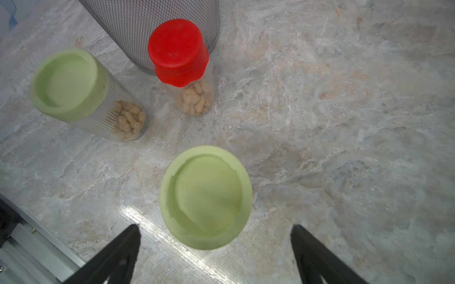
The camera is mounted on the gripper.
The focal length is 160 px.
Query: Given that the jar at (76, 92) won't move, must the pale green lid at (206, 193) go left or right to reach it?
Result: left
Query: Up or down: which image direction moves the gripper toward the jar?
Result: up
Query: Does the red lid at (177, 49) fall inside a 80 mm radius around the gripper's fingertips? (Y/N)
Result: N
Query: Would the gripper's fingertips stop short of the pale green lid at (206, 193) on a forward move of 100 mm? (Y/N)
Result: N
Query: in the photo, does the jar have to go down or up to get to the pale green lid at (206, 193)?
Result: down
